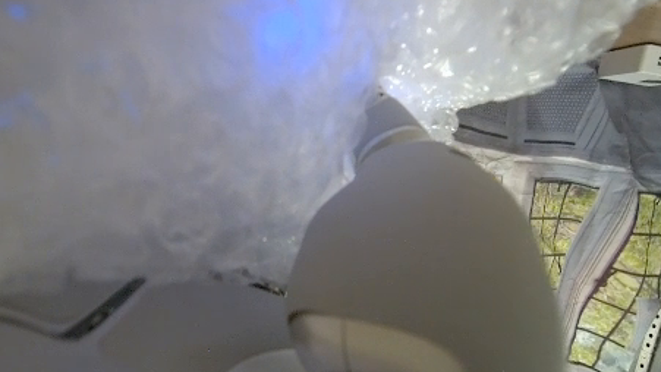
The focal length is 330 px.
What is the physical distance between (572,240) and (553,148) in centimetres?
19.5

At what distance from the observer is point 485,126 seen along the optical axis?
615mm

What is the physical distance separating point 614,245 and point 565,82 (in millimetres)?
337

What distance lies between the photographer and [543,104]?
0.678m

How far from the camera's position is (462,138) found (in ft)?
1.931

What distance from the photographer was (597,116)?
73.0cm

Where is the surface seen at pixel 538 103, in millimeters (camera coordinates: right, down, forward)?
(378, -138, 674)

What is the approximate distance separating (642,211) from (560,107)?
0.944ft

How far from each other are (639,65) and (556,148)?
18.1 cm

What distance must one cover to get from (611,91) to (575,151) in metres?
0.146

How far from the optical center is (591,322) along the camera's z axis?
0.805 metres

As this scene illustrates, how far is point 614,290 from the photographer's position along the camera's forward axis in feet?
2.585

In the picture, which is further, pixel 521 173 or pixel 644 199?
pixel 644 199

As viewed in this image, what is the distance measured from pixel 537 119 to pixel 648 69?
201mm

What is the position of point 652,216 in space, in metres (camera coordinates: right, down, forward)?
(0.663, 0.063, 0.777)

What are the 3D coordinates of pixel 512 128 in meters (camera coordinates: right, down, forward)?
(0.319, -0.093, 0.643)

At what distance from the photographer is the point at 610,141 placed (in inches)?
29.06

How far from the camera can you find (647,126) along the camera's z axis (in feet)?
2.554

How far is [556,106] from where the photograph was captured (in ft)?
2.270
